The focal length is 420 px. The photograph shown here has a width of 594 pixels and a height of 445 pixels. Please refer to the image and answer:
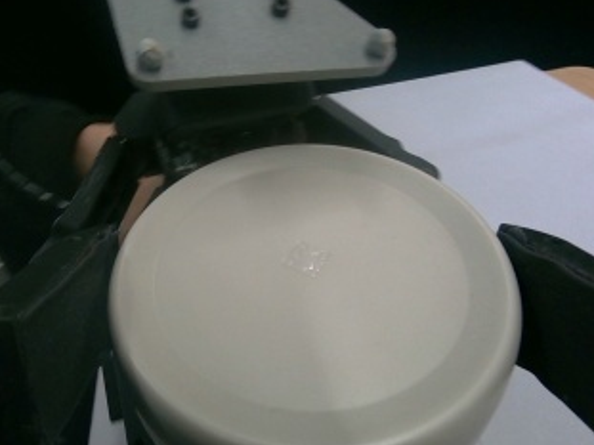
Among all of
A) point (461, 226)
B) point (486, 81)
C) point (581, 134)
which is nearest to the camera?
point (461, 226)

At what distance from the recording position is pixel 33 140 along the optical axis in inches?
8.98

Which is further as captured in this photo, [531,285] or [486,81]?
[486,81]

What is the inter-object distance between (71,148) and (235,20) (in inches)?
7.00

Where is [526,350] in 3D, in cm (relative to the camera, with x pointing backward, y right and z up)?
(-8.3, 4.4, -2.5)

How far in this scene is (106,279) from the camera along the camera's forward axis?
0.251 ft

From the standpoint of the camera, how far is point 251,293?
7.5 cm

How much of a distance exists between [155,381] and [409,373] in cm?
4.2

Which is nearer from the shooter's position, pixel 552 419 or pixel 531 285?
pixel 531 285

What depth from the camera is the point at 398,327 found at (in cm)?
7.1

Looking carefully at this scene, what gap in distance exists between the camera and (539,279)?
0.258 ft

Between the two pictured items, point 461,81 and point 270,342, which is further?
point 461,81

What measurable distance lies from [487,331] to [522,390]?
0.20 m

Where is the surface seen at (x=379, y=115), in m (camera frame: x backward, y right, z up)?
(-0.472, 0.091, 0.120)

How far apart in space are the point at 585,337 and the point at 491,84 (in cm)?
50.8

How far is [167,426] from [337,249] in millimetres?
44

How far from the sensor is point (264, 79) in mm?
90

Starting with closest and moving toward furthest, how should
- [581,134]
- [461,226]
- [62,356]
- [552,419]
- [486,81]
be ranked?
[62,356], [461,226], [552,419], [581,134], [486,81]

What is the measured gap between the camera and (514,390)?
23.5cm

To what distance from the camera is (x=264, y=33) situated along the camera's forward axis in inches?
3.58

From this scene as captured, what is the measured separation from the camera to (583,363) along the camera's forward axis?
0.07 m

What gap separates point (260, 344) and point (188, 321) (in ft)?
0.06

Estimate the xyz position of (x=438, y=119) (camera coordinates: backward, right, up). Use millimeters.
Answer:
(-458, 151, 111)
